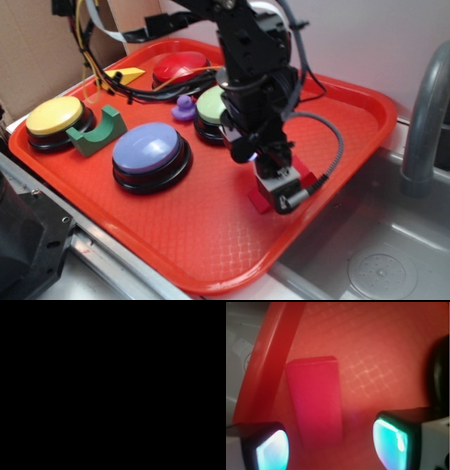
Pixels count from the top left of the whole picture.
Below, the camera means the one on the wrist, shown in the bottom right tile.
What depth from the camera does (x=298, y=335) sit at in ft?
0.331

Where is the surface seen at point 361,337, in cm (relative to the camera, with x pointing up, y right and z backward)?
(4.5, 2.6, -10.1)

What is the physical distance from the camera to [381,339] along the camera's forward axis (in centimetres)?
10.1

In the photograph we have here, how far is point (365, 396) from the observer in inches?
4.02

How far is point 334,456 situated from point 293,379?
0.077m

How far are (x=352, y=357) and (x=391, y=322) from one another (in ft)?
0.159

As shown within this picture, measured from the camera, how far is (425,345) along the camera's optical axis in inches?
3.93

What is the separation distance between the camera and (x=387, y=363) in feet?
0.332

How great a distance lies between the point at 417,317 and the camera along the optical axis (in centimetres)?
10.0

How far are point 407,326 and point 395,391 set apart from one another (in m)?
0.062

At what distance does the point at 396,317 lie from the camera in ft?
0.328

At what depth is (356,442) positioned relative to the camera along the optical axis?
0.103m

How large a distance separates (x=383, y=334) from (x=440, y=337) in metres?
0.058

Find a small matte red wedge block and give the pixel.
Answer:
(316, 398)

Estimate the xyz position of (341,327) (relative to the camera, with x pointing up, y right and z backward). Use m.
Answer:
(0.053, 0.009, -0.101)
